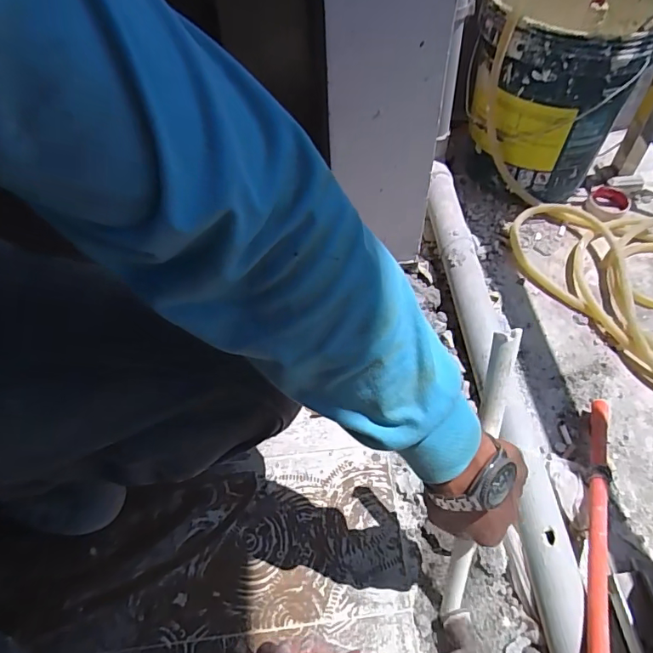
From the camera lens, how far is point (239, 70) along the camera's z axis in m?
0.239

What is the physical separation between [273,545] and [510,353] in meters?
0.379

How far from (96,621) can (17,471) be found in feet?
1.036

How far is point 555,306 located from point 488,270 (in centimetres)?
13.5

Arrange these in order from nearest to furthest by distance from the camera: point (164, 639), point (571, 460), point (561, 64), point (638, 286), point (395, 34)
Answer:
point (164, 639) < point (395, 34) < point (571, 460) < point (561, 64) < point (638, 286)

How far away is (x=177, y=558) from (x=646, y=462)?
652mm

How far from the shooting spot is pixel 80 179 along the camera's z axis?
0.198 m

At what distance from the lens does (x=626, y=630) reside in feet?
1.617

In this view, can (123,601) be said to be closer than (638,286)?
Yes

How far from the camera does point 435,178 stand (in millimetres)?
896

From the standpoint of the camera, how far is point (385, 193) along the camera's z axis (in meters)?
0.744

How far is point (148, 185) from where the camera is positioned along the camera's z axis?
0.206m

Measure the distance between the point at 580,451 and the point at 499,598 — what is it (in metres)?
0.254

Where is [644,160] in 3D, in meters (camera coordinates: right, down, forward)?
(0.703, -0.365, 1.046)

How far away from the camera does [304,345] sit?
0.947 ft

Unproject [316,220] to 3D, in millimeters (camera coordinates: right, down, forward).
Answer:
(-4, -54, 253)

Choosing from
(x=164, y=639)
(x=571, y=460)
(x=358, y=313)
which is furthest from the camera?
(x=571, y=460)

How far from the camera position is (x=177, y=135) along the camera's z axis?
7.93 inches

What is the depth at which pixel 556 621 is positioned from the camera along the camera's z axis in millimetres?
497

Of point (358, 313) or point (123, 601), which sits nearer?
point (358, 313)

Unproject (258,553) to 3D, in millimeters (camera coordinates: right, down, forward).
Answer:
(-80, 272, 565)

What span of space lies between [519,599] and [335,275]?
0.497 meters

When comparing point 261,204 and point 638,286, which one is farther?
point 638,286
